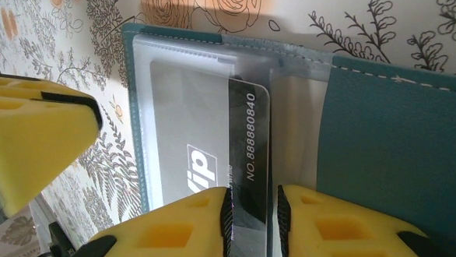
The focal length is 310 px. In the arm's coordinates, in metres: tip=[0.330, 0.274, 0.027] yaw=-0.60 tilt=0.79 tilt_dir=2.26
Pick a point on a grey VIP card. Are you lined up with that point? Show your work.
Grey VIP card: pixel (247, 123)
Spot straight below the gripper: (255, 199)
Error right in the image ≈ 0.000 m
Error up in the image ≈ 0.025 m
Image right, in the arm's axes = (cos(yaw), sin(yaw)) = (cos(-0.60), sin(-0.60)) = (0.825, -0.565)
Image up, in the arm's axes = (-sin(yaw), cos(yaw)) = (0.565, 0.825)
Move = error right × image right + error up × image up = 0.000 × (0.825, -0.565) + 0.025 × (0.565, 0.825) = (0.014, 0.021) m
New position = tip + move = (0.330, 0.274) + (0.014, 0.021) = (0.344, 0.295) m
Length of the move = √(0.014² + 0.021²) = 0.025 m
Lined up (within 0.02 m)? 0.025 ≥ 0.02, so no
